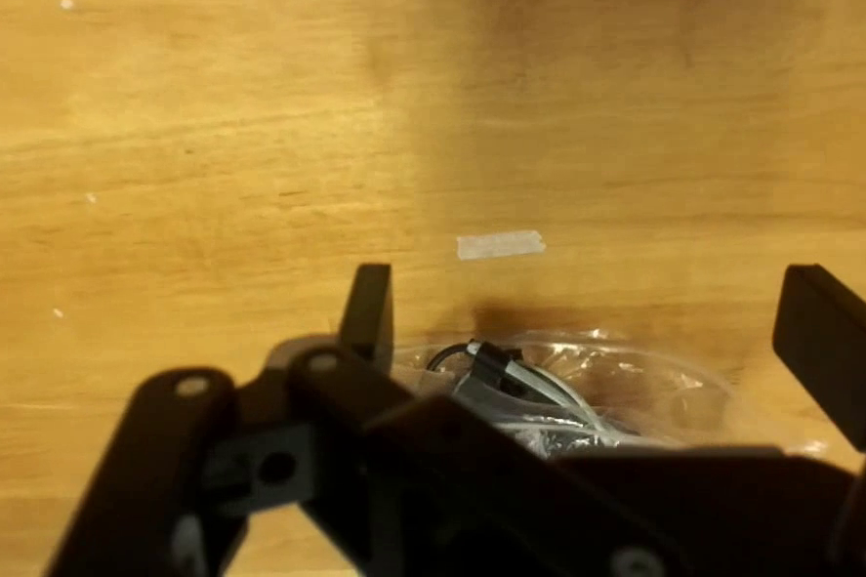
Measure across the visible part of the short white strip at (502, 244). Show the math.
Real size ≈ 4.1 cm
Opposite edges: (456, 249), (543, 241)
Size in pixels = √((543 - 456)² + (249 - 241)²) = 87 px
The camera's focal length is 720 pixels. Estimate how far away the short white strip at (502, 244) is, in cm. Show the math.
Depth = focal length · real size / size in pixels = 720 · 4.1 / 87 = 33.9 cm
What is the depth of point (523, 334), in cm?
35.7
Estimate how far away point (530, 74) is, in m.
0.291
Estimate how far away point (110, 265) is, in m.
0.344
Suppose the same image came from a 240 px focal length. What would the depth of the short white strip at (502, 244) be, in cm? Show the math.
Depth = focal length · real size / size in pixels = 240 · 4.1 / 87 = 11.3 cm
